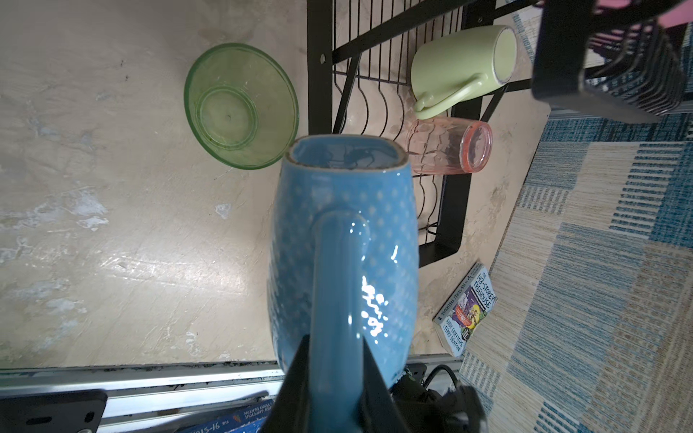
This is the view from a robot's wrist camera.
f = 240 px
Which fits the blank to make this true, closer to or farther from: 'the blue glazed handled mug at pixel 343,284 is ___ the camera than the green mug at pixel 463,65'? Closer to
After a 180-degree roll of the camera about its lens axis, is the green mug at pixel 463,65 pictured to the right or left of the blue glazed handled mug at pixel 343,284? Left
If the arm drove the camera straight at either of the green mug at pixel 463,65 or the blue glazed handled mug at pixel 343,284 at the same speed, which would leave more time to stop before impact? The green mug
Tearing strips off a print of this image starting at its top, which of the blue glazed handled mug at pixel 343,284 or the green mug at pixel 463,65 is torn away first? The green mug
